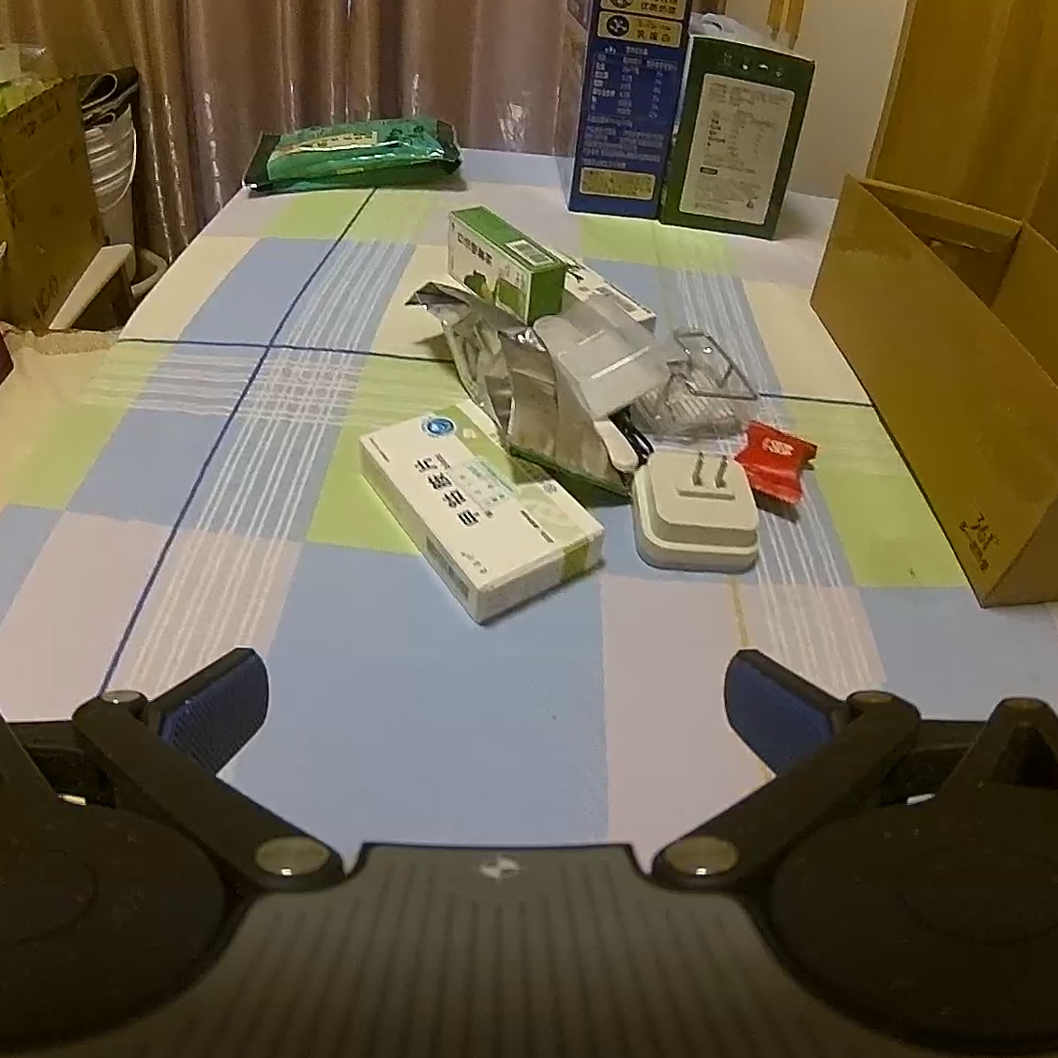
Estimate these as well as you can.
### Which of these is tinier in real life, the white plug adapter or the red packet?
1: the white plug adapter
2: the red packet
2

### The white medicine box at (x=481, y=521) is the destination. Which way should the white plug adapter be pushed: left or right?
1: left
2: right
1

### Going by the image alone, is the red packet on the right or the left of the white medicine box at (x=481, y=521)?
1: right
2: left
1

### Okay, so there's the white medicine box at (x=481, y=521). Is the green wipes pack closer to the camera than that, or farther?
1: closer
2: farther
2

### Which way sideways should the green wipes pack move so that it sits halfway across the photo horizontally?
1: left
2: right
2

### Would a robot that picked up the white medicine box at (x=481, y=521) and carried it to the blue carton at (x=631, y=80) need to move it farther from the camera or closer to the camera?
1: closer
2: farther
2

### With the dark green carton at (x=739, y=141) as the goal, is the required motion of the green wipes pack to the left or to the right in the image?
1: right
2: left
1

### If the robot picked up the green wipes pack, which way would it have to carry it in the image to reach the white medicine box at (x=481, y=521), down or up?
1: up
2: down
2

